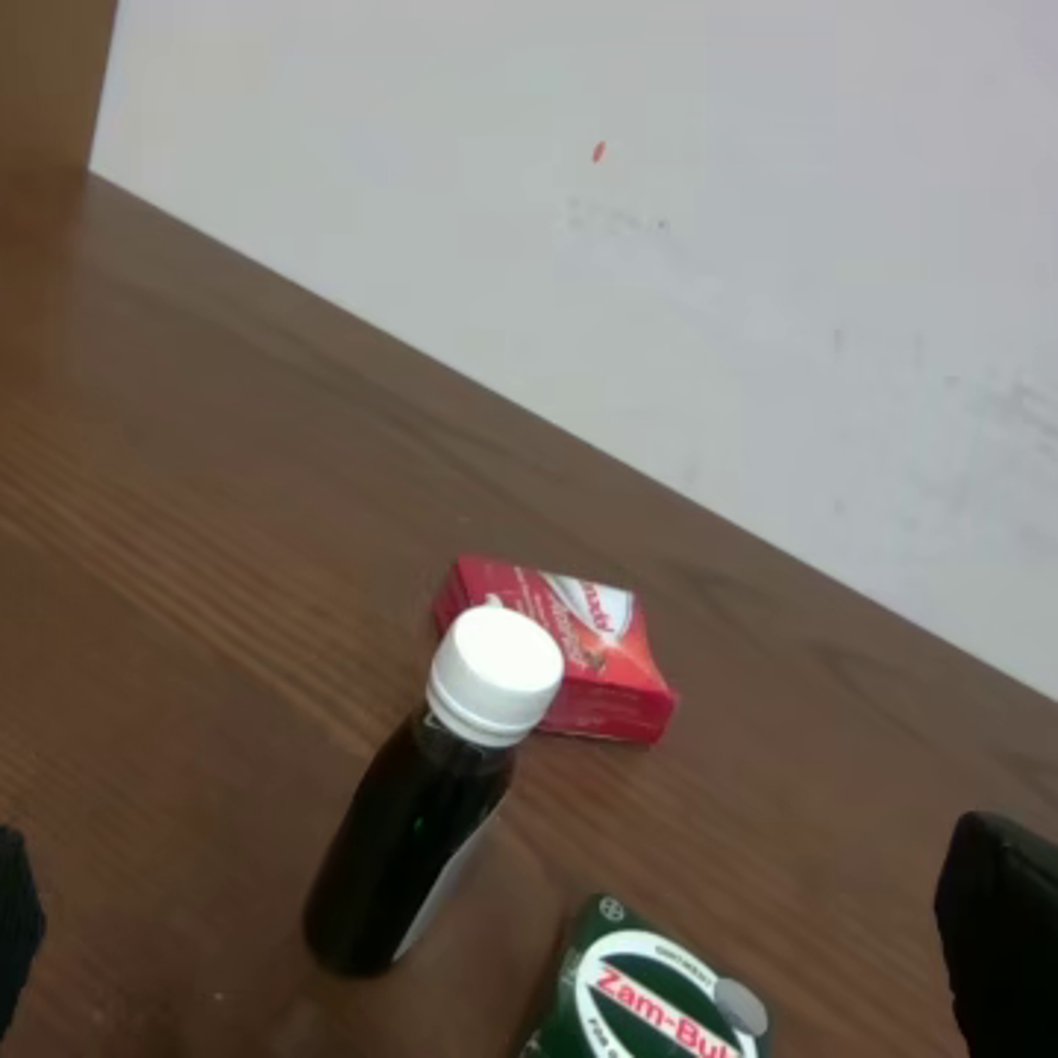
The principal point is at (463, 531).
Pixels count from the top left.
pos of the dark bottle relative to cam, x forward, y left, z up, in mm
(229, 7, -60)

